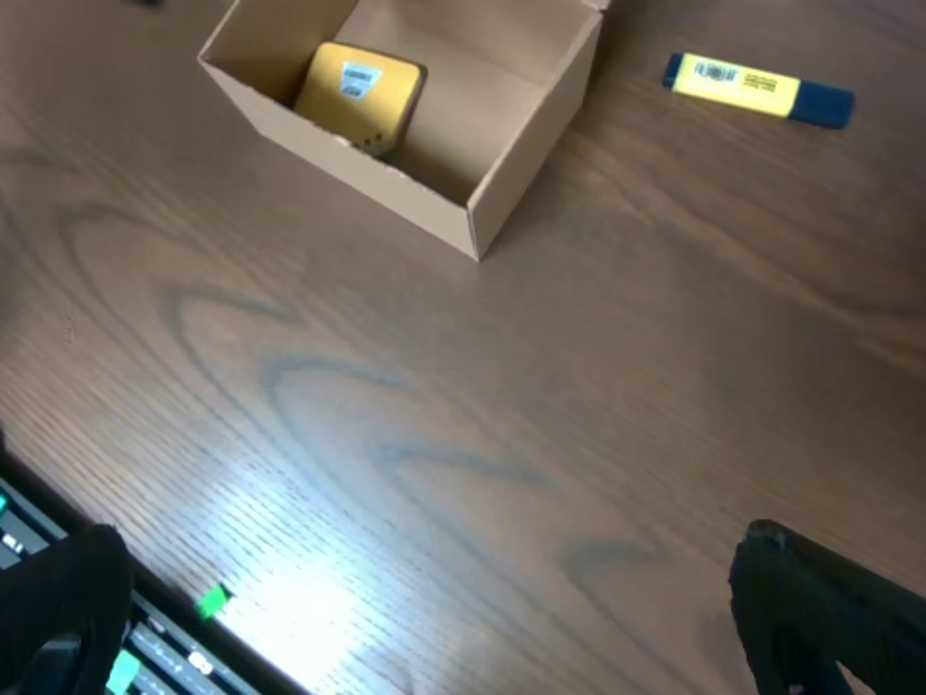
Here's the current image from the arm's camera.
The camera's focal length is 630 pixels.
Please state the horizontal and vertical adjustment that aligns the gripper's axis with the highlighter at pixel column 718, row 80. Answer in a sentence. Answer: Jog 19.2 cm to the right and 6.0 cm up.
Quick one: is the box at pixel column 502, row 51 leftward of the tool tip? Reply YES or NO. Answer: NO
How far ahead of the fingertips, in the direction they point, is the highlighter at pixel column 718, row 80? Tell me briefly. Answer: Something like 37.4 cm.
Along the viewing direction, how far away is the box at pixel column 502, row 51? Tell me briefly. Answer: Around 42.2 cm.
